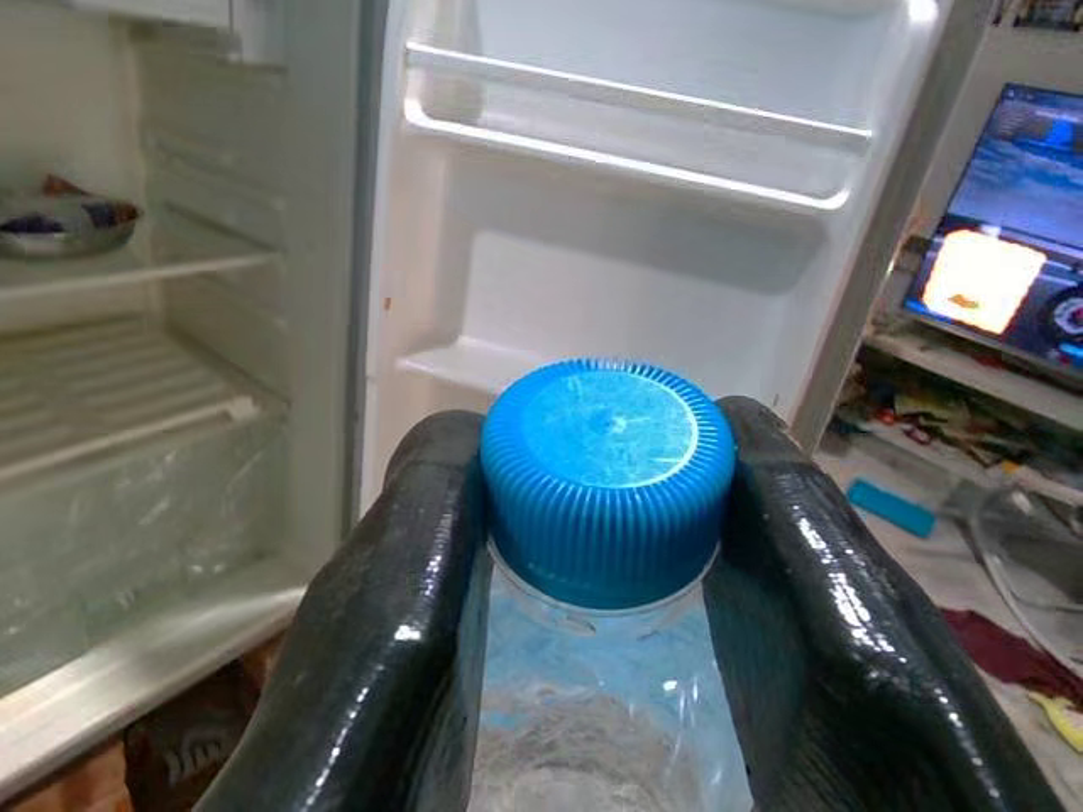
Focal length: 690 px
Give me the width of the blue ribbed cap, please. In millimetres, please. Tell me briefly.
Answer: Probably around 27 millimeters.
